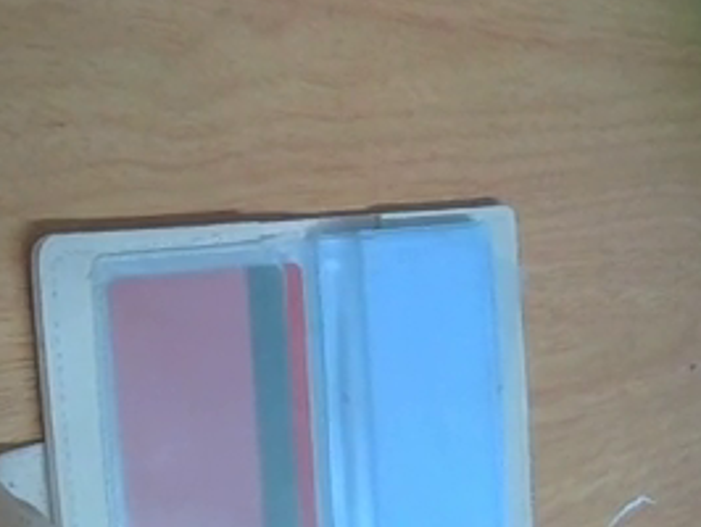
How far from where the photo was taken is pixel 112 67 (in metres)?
0.216

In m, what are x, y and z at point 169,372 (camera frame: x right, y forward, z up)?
(-0.039, 0.219, -0.024)

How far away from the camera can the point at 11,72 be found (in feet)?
0.654

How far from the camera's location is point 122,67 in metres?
0.218

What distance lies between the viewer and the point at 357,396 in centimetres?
26.0

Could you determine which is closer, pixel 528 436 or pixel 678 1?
pixel 528 436

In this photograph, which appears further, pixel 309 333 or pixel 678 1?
pixel 678 1

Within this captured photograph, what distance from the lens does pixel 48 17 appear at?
206 millimetres

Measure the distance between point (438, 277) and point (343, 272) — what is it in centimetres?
3.5

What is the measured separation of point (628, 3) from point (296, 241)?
0.599ft

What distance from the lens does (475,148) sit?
30.6cm

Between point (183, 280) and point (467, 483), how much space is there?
108 mm

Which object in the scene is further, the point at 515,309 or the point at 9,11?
the point at 515,309

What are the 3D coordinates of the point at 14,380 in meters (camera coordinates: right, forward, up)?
(-0.066, 0.198, -0.023)

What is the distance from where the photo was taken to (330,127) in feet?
0.861

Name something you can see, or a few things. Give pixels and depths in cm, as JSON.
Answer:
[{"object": "blue-grey card", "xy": [433, 391], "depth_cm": 27.9}, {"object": "pinkish-red card", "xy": [209, 470], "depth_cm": 22.7}]

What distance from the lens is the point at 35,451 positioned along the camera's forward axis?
0.200 meters

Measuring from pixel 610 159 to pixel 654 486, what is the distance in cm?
12.1
